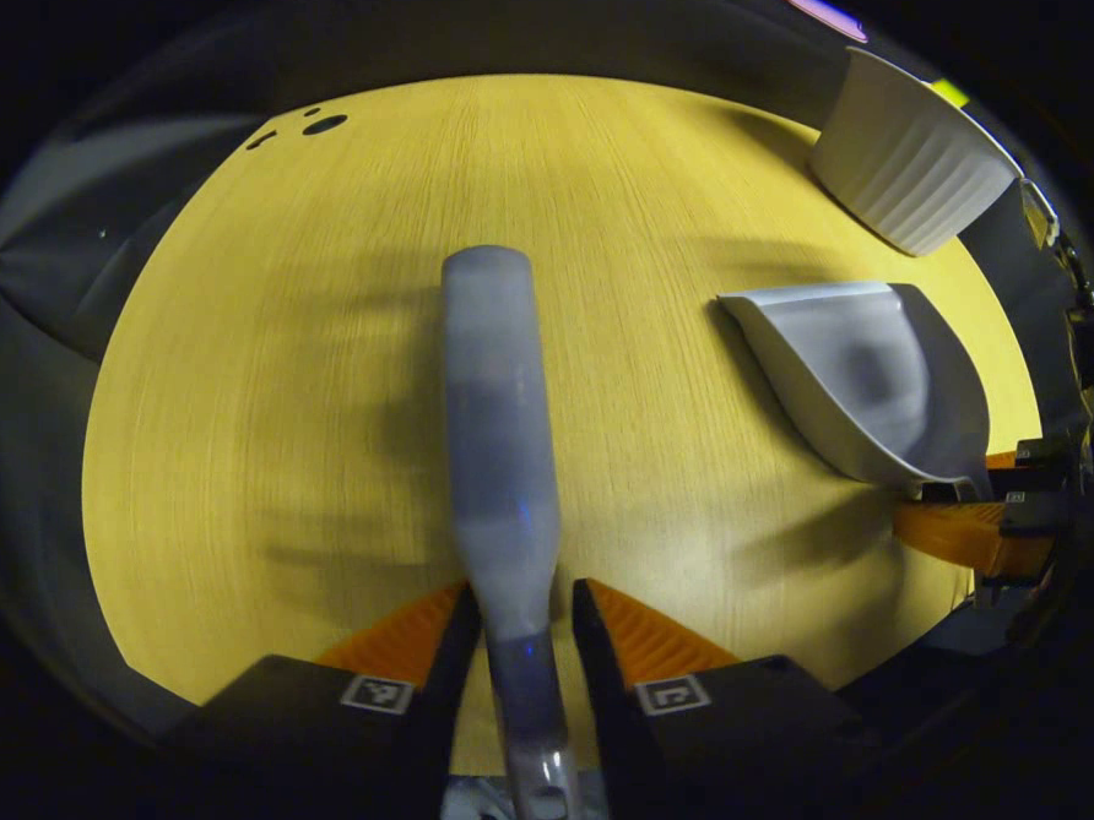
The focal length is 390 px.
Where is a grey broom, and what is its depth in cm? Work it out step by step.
Location: (498, 428)
Opposite edges: (456, 542), (559, 536)
Size in pixels = √((559 - 456)² + (542 - 536)²) = 103 px
Actual size ≈ 3.2 cm
Distance from the camera = focal length · actual size / size in pixels = 390 · 3.2 / 103 = 12.1 cm
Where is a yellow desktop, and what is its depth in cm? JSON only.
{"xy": [296, 391], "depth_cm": 17.8}
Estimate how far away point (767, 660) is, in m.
0.063
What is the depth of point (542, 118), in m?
0.261
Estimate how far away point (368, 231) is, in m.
0.212
